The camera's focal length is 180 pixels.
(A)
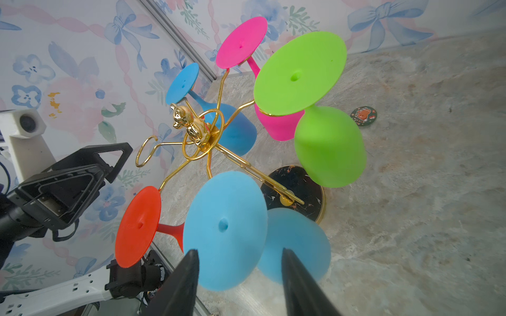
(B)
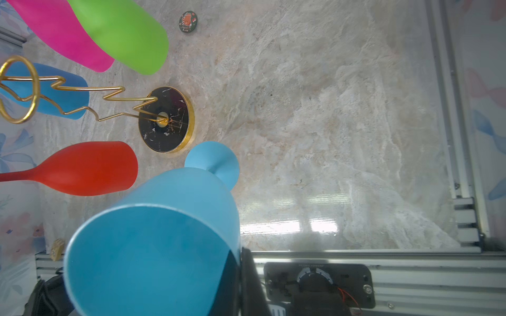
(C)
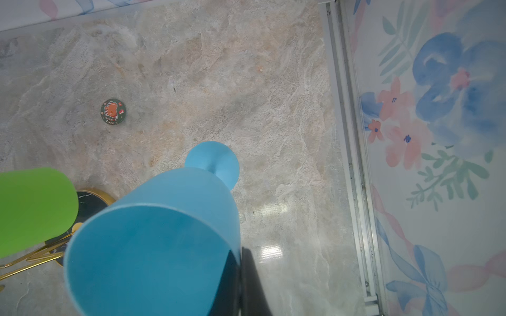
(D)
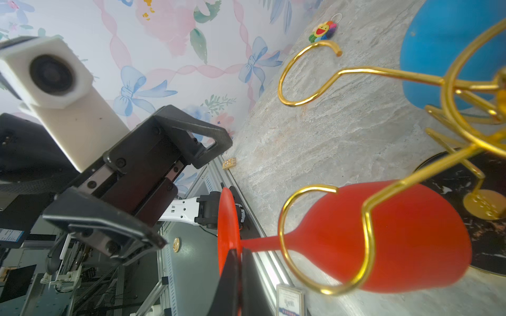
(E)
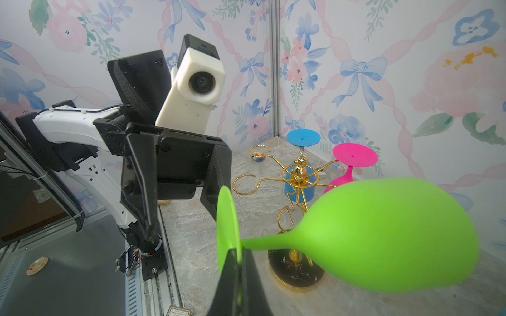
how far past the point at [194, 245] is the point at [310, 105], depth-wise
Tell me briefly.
Something like 228 millimeters.
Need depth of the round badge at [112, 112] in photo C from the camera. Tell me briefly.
That's 355 millimeters.
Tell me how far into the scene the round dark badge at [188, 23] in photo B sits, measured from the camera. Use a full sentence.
The camera is 430 millimeters from the round dark badge at [188, 23] in photo B.
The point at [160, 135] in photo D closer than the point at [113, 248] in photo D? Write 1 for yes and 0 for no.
0
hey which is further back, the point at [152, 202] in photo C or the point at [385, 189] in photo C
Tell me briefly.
I'd go with the point at [385, 189] in photo C.
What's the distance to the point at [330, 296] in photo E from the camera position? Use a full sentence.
The camera is 425 millimeters from the point at [330, 296] in photo E.
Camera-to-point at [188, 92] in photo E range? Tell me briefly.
152 millimeters.
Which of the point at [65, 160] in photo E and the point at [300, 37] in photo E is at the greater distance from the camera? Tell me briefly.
The point at [300, 37] in photo E is deeper.
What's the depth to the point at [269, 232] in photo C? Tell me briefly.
Looks like 364 millimeters.
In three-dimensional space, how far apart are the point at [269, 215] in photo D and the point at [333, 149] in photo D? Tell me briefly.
roughly 226 millimeters
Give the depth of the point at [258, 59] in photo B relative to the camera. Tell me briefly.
Approximately 389 millimeters.
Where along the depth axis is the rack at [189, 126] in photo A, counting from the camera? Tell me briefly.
It's roughly 202 millimeters from the lens.
